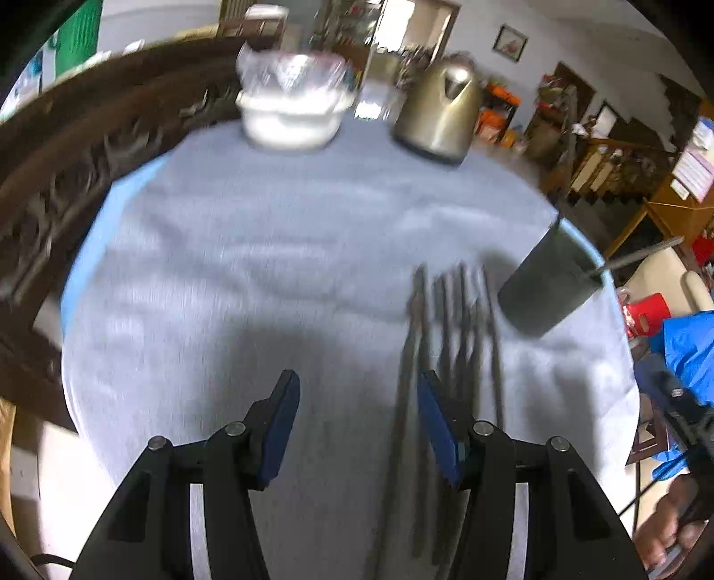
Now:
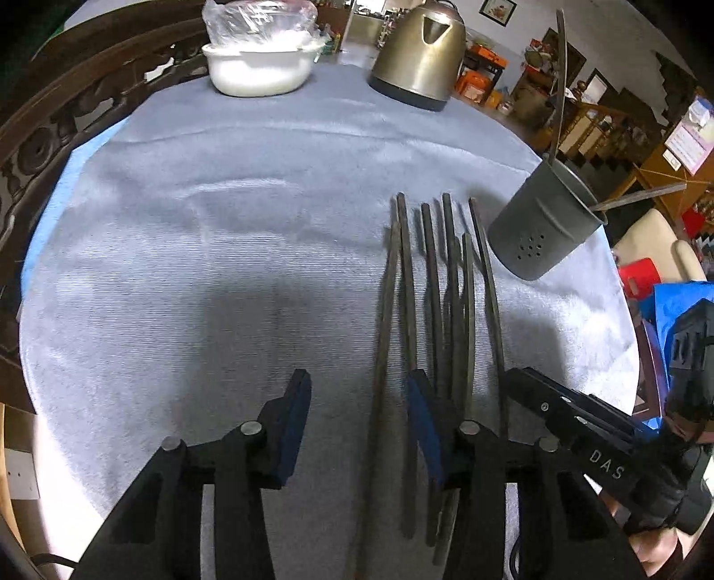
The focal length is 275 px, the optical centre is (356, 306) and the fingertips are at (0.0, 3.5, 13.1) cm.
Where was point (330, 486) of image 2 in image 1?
[352, 515]
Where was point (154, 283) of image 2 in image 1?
[206, 337]
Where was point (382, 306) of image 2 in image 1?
[403, 369]
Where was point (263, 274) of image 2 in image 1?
[298, 332]
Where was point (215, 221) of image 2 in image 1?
[257, 284]
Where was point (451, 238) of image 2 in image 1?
[465, 307]
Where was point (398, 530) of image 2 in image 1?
[410, 550]
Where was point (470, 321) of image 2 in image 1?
[477, 381]
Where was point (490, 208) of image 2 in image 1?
[501, 270]
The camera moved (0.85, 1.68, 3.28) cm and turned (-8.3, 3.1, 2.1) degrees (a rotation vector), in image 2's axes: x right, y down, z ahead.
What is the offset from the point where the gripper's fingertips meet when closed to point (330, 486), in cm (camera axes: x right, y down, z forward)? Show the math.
Match in image 1: (352, 515)
Lens distortion: too large to triangulate
Estimated depth ~ 11.9 cm
Right of the camera ~ -1.3 cm
Down from the camera ~ 9.3 cm
From the fingertips = (right, down, depth) - fingertips = (-1.3, 9.3, 11.9) - (0.0, 3.5, 13.1) = (-1.3, 5.8, -1.2) cm
Between the fingers? no
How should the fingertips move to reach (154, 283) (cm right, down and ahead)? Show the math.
Match in image 1: (206, 337)
Lens distortion: too large to triangulate
Estimated depth ~ 14.1 cm
Right of the camera ~ -12.9 cm
Down from the camera ~ -1.5 cm
From the fingertips = (right, down, depth) - fingertips = (-12.9, -1.5, 14.1) - (0.0, 3.5, 13.1) = (-12.9, -5.0, 1.0) cm
Between the fingers? no
